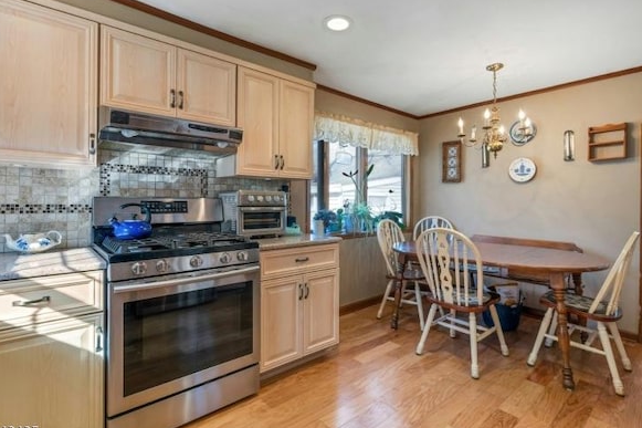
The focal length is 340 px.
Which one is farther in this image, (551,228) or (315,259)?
(551,228)

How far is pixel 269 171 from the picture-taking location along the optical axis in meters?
2.46

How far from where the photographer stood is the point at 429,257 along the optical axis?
2.49m

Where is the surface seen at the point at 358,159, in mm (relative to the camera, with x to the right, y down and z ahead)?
(430, -616, 3832)

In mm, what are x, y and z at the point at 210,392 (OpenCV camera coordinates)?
(-597, 964, 1894)

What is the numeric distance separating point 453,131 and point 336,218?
1.89m

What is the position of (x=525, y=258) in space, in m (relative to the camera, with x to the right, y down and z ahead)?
(1.51, 0.33, 2.47)

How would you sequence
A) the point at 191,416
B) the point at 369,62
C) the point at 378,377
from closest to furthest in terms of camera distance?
the point at 191,416 → the point at 378,377 → the point at 369,62

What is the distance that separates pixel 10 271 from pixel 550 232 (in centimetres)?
401

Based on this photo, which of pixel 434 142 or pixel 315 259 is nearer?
pixel 315 259

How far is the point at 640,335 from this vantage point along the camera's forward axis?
9.13ft

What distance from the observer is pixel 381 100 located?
372 cm

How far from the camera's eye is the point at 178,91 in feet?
6.76

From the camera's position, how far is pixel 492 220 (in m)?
3.76

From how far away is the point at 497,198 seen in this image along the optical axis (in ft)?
12.2

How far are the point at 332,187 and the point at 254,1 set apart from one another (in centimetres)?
199

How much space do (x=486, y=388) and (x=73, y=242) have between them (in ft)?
8.62

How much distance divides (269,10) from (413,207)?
301 cm

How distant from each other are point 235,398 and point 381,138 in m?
2.95

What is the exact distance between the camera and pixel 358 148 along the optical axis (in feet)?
12.5

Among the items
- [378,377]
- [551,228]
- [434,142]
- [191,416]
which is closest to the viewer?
[191,416]

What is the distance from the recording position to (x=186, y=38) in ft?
7.26

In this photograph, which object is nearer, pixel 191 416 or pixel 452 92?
pixel 191 416
